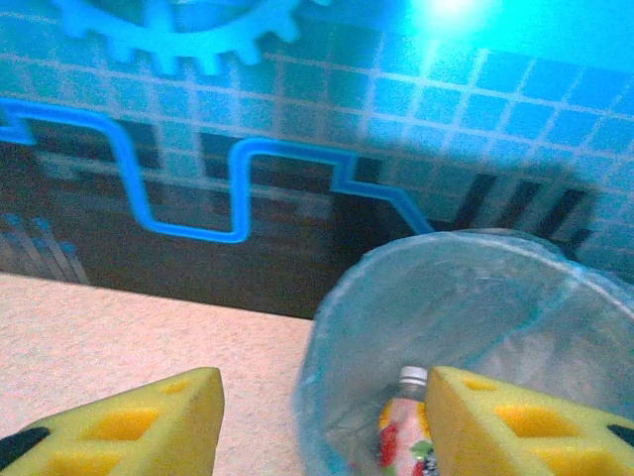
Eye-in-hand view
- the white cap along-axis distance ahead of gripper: 26.7 cm
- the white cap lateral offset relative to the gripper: 10.4 cm to the right
